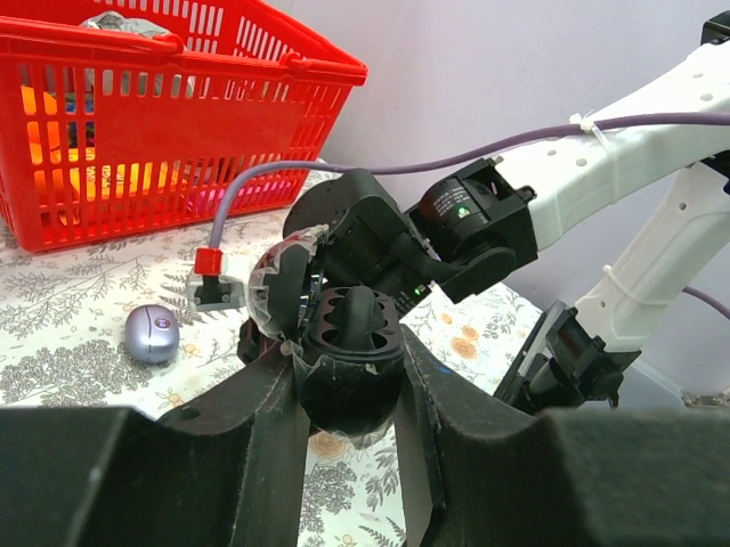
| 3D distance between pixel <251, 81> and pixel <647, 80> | 54.5 cm |
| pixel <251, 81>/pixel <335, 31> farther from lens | pixel <335, 31> |
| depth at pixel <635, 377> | 72.0 cm |
